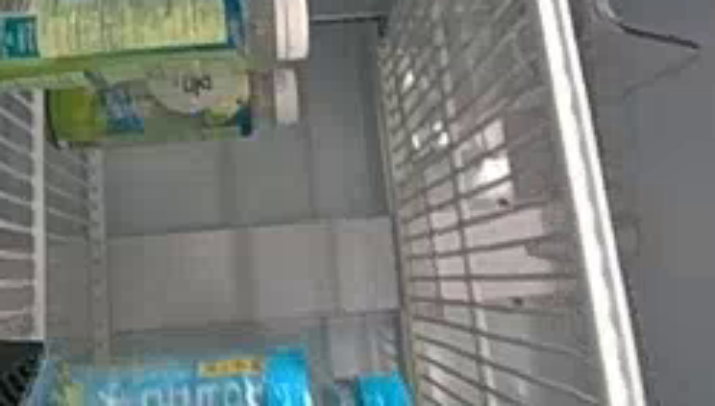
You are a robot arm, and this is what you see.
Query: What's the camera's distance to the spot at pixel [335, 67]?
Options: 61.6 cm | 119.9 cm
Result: 61.6 cm
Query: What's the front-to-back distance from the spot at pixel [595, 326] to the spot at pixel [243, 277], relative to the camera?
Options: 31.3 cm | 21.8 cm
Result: 31.3 cm
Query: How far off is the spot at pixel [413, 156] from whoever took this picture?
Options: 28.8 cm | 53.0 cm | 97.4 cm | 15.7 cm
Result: 53.0 cm
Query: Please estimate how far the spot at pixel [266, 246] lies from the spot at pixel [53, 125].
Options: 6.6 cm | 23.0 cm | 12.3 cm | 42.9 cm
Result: 23.0 cm
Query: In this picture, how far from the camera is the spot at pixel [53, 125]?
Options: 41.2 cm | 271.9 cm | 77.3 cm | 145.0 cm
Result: 41.2 cm
